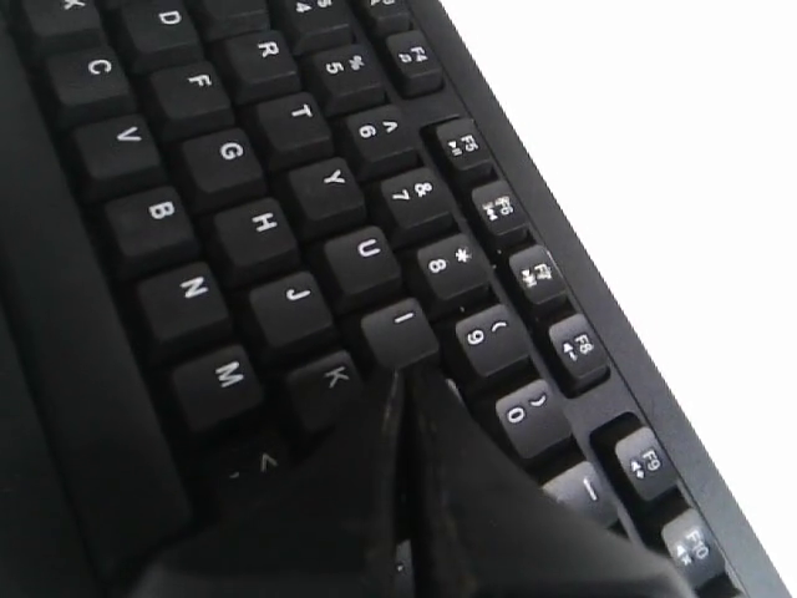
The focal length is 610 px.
- What distance separates the keyboard near (272, 202) from the camera? Report lengths in cm.
- about 13.8 centimeters
- side-to-side offset of the keyboard near (272, 202) from fingertips
Report lengths in cm.
- left: 2.9 centimeters
